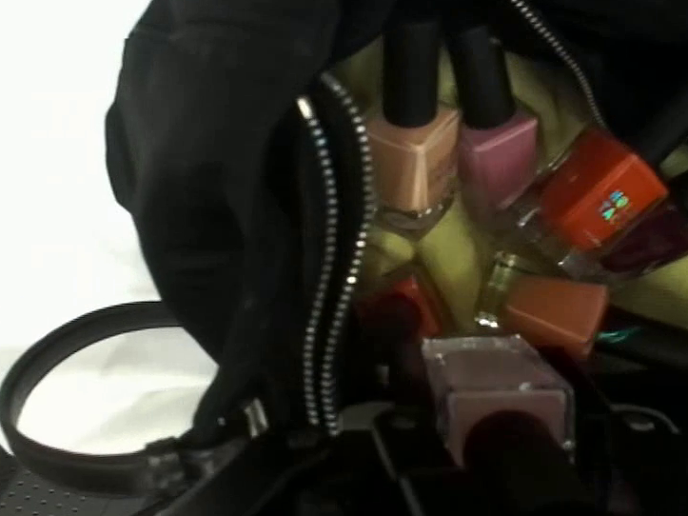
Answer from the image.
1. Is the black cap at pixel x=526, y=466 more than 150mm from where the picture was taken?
no
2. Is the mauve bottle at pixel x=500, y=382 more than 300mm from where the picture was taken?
no
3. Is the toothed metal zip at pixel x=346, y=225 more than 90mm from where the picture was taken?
yes
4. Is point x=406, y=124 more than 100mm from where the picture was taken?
yes
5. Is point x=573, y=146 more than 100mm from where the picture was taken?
yes
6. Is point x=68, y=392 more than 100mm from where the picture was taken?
yes
